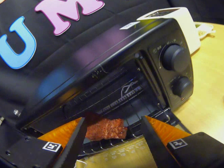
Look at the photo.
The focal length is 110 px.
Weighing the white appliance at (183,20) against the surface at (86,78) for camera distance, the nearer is the surface at (86,78).
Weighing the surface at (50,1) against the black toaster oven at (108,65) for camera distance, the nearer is the black toaster oven at (108,65).
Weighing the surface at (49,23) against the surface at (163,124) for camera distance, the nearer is the surface at (163,124).
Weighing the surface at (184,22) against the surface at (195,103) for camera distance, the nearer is the surface at (195,103).
